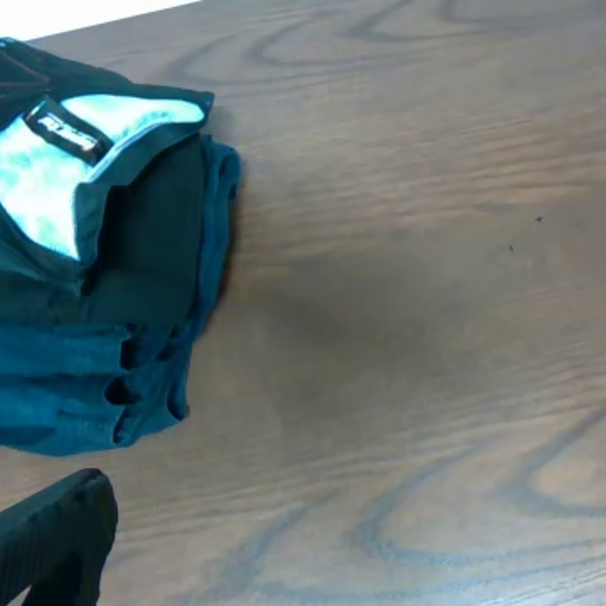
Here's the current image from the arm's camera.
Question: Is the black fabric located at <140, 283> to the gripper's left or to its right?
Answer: Left!

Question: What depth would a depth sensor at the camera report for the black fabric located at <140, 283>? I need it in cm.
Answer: The depth is 37 cm.

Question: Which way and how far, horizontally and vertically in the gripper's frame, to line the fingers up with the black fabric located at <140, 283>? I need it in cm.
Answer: It's 16 cm left and 8 cm down.

